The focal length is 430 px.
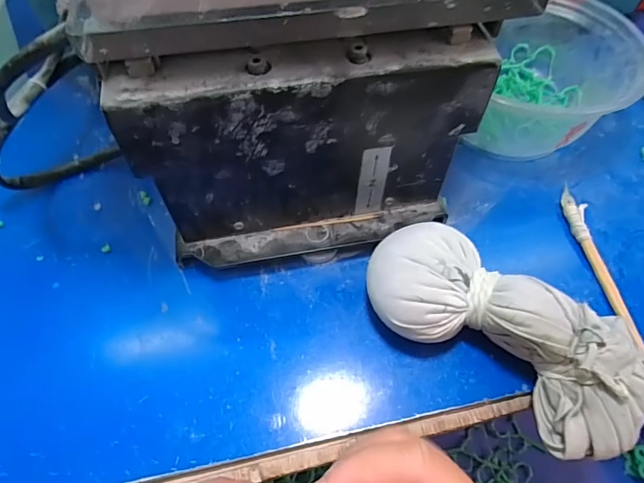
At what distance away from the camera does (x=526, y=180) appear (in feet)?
0.933

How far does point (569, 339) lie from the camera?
0.607 feet

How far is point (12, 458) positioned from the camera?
0.196 m

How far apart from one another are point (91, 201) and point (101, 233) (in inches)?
1.09

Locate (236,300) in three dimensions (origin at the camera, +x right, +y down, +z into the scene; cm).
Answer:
(-4.7, 3.3, 23.9)

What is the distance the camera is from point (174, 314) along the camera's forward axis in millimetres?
235

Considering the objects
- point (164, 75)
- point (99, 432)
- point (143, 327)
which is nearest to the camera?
point (164, 75)

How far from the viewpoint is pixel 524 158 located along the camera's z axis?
11.60 inches

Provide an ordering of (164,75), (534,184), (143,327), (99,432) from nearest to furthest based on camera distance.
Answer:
(164,75) < (99,432) < (143,327) < (534,184)

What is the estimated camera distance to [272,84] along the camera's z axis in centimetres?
16.5

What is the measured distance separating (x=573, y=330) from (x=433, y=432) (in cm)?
8.0

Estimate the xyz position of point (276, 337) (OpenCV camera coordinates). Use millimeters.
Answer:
(-24, 51, 226)

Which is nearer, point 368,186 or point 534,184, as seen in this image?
point 368,186

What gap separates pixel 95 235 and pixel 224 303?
0.095 m

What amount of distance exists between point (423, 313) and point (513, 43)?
0.244m

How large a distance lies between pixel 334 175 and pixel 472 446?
0.241 m

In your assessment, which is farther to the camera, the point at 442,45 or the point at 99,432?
the point at 99,432

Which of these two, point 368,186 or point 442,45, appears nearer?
point 442,45

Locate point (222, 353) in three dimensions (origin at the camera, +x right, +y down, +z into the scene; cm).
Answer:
(-5.1, 5.8, 22.1)

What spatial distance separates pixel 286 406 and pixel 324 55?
160 mm

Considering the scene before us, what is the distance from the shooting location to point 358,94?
0.574 feet

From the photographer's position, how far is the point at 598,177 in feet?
0.927

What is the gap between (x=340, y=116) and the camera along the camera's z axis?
0.599ft
